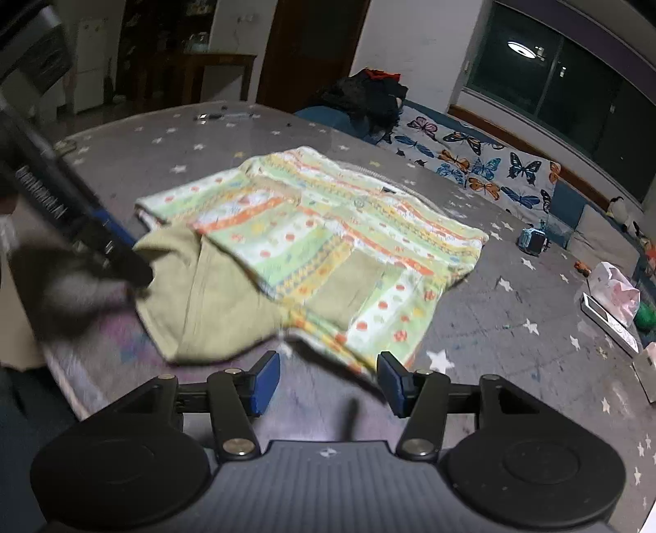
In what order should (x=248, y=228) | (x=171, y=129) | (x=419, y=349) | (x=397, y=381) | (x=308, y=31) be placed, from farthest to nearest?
(x=308, y=31) > (x=171, y=129) > (x=248, y=228) > (x=419, y=349) > (x=397, y=381)

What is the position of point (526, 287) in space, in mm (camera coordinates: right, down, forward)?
(264, 4, 343)

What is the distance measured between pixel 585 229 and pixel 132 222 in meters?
2.22

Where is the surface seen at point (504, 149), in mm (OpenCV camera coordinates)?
(1097, -834, 1526)

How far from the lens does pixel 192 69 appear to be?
5.677ft

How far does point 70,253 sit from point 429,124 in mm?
1978

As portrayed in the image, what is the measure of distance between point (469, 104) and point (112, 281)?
2663 mm

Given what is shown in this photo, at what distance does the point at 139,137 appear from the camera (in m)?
0.42

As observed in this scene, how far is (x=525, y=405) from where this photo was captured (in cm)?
6.6

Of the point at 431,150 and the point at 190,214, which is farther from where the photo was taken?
the point at 431,150

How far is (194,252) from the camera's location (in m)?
0.22

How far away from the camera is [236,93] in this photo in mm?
2419

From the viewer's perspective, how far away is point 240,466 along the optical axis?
0.05 metres

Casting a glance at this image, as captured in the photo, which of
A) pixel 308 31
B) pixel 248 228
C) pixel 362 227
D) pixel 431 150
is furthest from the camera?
pixel 308 31

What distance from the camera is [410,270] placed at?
0.912ft

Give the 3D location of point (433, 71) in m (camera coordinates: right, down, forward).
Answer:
(0.733, -1.466, 1.641)

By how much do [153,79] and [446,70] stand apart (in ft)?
10.58

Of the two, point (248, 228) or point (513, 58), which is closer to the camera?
point (248, 228)

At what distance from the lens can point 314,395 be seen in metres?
0.18

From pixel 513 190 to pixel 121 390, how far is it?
78.34 inches

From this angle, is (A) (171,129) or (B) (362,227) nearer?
(B) (362,227)

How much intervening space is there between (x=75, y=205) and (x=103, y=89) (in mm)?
4719

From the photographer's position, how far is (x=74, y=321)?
0.16 metres
